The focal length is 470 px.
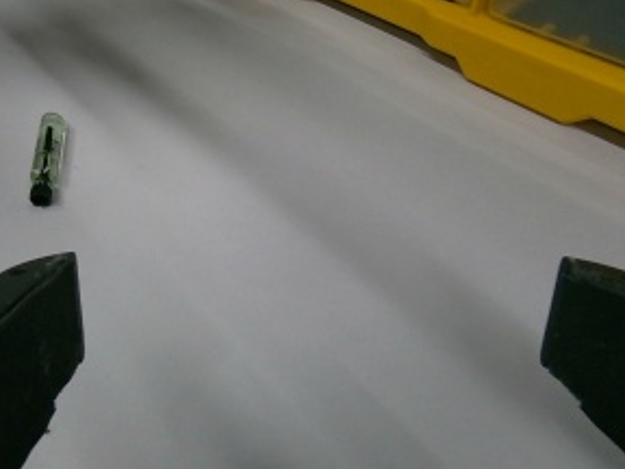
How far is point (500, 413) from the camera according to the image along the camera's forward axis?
0.135m

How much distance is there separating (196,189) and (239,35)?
121 mm

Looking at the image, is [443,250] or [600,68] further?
[600,68]

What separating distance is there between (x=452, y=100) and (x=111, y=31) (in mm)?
198

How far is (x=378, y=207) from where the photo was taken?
18.3 cm

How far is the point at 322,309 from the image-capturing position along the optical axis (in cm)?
15.5

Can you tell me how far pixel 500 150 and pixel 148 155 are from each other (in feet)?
0.487

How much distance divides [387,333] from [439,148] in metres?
0.090

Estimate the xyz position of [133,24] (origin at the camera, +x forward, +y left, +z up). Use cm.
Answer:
(27.2, 10.8, 12.6)

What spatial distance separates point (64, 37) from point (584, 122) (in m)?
0.277

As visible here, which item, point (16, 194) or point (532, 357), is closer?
point (532, 357)

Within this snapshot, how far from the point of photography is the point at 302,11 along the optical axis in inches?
10.92

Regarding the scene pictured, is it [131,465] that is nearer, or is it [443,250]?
[131,465]

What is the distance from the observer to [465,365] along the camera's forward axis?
0.144m

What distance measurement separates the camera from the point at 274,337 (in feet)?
0.486

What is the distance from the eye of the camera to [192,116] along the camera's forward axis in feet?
0.714

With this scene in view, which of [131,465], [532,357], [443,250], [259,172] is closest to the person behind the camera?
[131,465]

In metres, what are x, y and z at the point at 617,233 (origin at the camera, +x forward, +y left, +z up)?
(0.175, -0.106, 0.000)

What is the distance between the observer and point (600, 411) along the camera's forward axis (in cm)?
8.0

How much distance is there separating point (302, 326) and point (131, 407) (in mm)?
57

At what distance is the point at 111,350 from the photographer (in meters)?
0.144

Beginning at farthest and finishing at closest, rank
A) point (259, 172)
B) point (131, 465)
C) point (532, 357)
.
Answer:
1. point (259, 172)
2. point (532, 357)
3. point (131, 465)

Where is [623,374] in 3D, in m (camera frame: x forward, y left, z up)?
(0.076, -0.047, -0.021)
